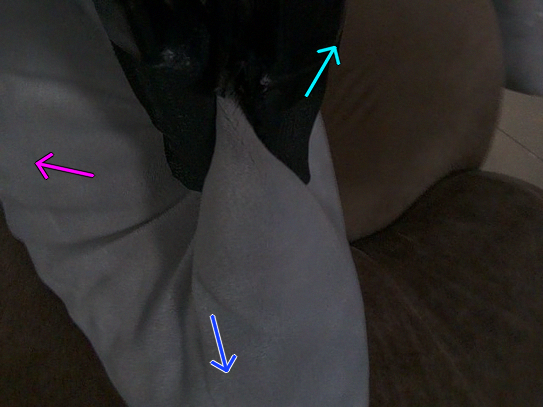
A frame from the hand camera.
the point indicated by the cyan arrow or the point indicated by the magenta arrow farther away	the point indicated by the magenta arrow
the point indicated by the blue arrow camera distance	0.09 meters
